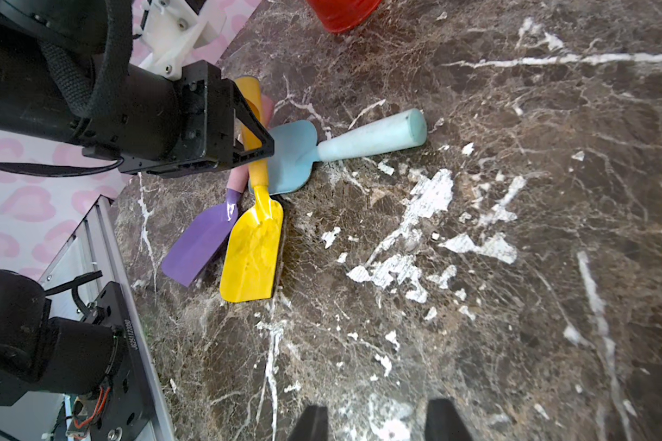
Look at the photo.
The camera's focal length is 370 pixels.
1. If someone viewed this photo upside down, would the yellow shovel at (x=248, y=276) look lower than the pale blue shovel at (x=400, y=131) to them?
No
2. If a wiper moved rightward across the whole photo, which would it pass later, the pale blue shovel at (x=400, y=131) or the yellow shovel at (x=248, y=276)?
The pale blue shovel
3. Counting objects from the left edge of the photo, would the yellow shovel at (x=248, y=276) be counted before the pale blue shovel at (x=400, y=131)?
Yes
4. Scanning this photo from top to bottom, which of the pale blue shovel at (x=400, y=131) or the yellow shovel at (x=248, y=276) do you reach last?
The yellow shovel
